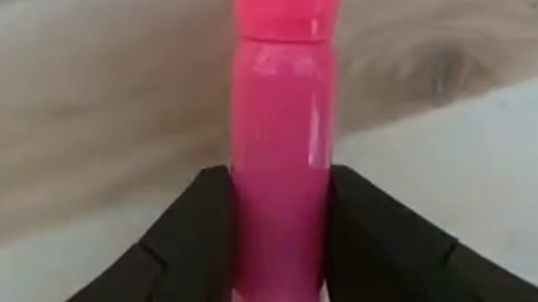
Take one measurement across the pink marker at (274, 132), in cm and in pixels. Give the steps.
Physical size ≈ 1.5 cm
Opposite edges: (231, 132), (331, 134)
Size in the image = sqrt((331 - 231)^2 + (134 - 132)^2) = 100 px
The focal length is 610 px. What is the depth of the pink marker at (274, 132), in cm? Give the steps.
Depth = focal length * physical size / size in the image = 610 * 1.5 / 100 = 9.2 cm
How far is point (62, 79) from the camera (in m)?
0.114
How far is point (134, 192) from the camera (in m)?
0.118
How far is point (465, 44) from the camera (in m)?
0.122
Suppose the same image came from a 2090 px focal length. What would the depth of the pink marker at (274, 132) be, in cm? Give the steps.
Depth = focal length * physical size / size in the image = 2090 * 1.5 / 100 = 31.4 cm
